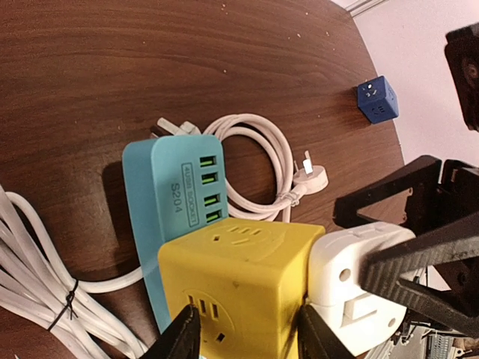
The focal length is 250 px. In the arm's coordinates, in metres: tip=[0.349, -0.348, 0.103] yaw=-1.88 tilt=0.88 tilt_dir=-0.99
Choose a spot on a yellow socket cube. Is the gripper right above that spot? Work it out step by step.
Yellow socket cube: at (239, 277)
Where the gripper would land: (248, 317)
Gap right in the picture ≈ -0.013 m
Gap up in the picture ≈ 0.020 m
Picture right, in the arm's axes = (cos(yaw), sin(yaw)) = (cos(-1.88), sin(-1.88)) = (-0.304, -0.953)
Picture up, in the arm's axes = (-sin(yaw), cos(yaw)) = (0.953, -0.304)
Move = gap right × picture right + gap up × picture up = -0.013 × (-0.304, -0.953) + 0.020 × (0.953, -0.304) = (0.023, 0.006) m
New position = tip + move = (0.349, -0.348) + (0.023, 0.006) = (0.372, -0.342) m
Length of the move = √(0.023² + 0.006²) = 0.024 m
Lined up (within 0.02 m)? 0.024 ≥ 0.02, so no
